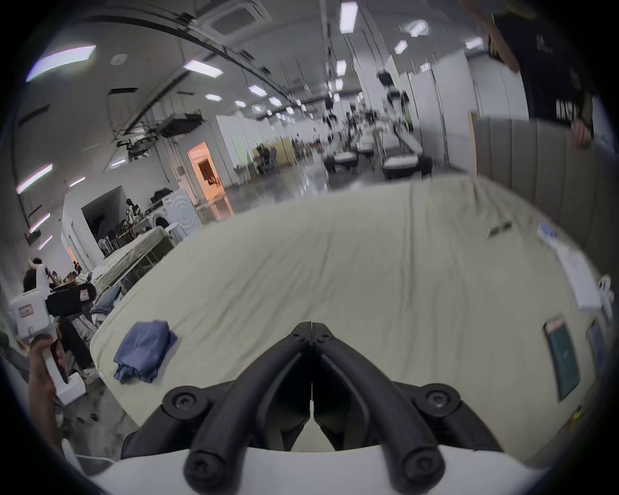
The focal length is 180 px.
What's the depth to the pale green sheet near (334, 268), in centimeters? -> roughly 43.8 cm
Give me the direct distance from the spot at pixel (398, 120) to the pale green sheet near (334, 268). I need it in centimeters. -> roughly 227.0 cm
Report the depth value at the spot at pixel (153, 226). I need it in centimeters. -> roughly 219.8 cm
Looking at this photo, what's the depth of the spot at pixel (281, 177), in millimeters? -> roughly 5518 mm
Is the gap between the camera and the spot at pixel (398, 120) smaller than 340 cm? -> yes
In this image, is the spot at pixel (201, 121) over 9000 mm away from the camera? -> no
